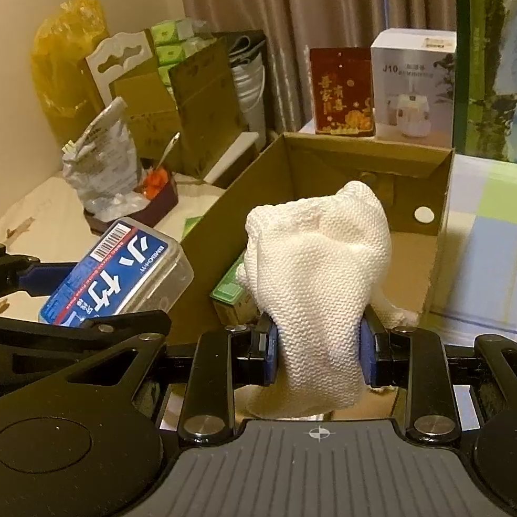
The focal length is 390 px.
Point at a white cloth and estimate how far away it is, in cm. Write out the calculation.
Location: (318, 256)
Opposite edges: (315, 198), (331, 410)
Apparent size = √((331 − 315)² + (410 − 198)²) = 213 px
True size ≈ 7.7 cm
Distance from the camera = focal length × true size ÷ apparent size = 390 × 7.7 ÷ 213 = 14.1 cm
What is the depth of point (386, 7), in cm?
134.6
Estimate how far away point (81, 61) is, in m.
1.178
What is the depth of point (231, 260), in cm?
41.8
